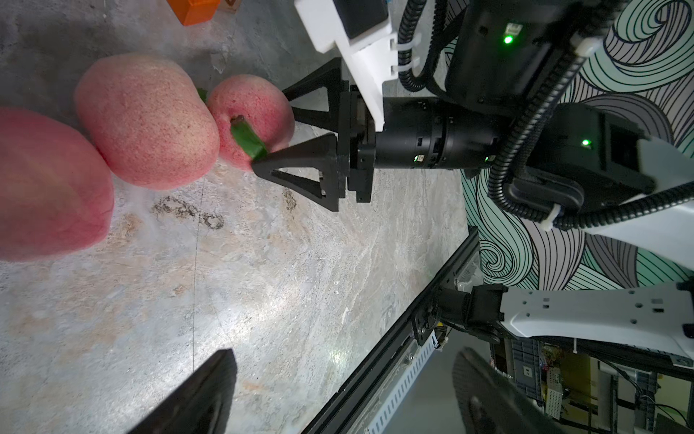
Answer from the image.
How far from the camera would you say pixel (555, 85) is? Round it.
Looks like 5 inches.
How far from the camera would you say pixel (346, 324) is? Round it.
Looks like 14 inches.
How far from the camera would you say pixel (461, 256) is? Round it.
Looks like 25 inches.
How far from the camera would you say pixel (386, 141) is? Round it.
Looks like 8 inches.
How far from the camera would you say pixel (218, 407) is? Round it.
Looks like 3 inches.
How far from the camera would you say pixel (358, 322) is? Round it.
Looks like 14 inches.
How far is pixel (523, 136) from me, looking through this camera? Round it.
Somewhere near 6 inches.
